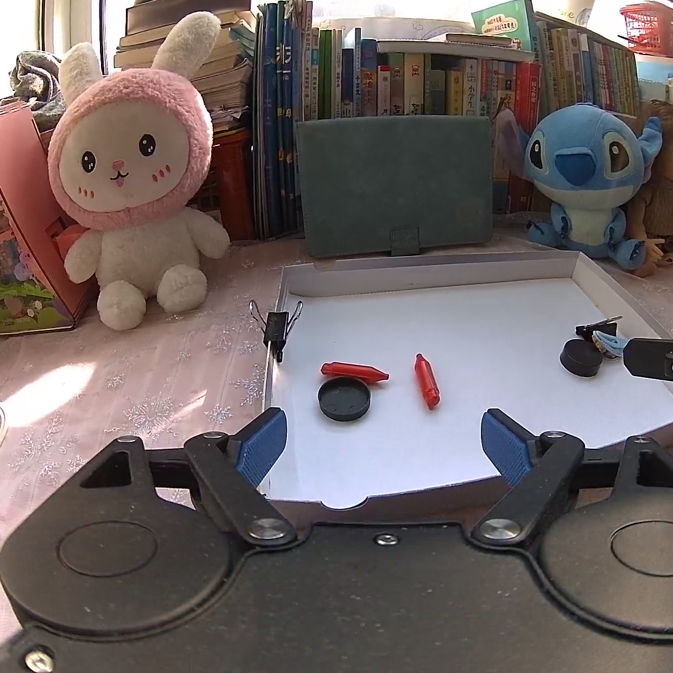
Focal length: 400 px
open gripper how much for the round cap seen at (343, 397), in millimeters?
The round cap seen at (343, 397): about 33 mm.

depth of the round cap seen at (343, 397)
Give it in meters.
Around 0.249 m.

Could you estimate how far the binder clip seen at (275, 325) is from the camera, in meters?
It's 0.265 m away.

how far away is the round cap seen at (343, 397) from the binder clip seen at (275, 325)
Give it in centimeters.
Around 6.8 cm.

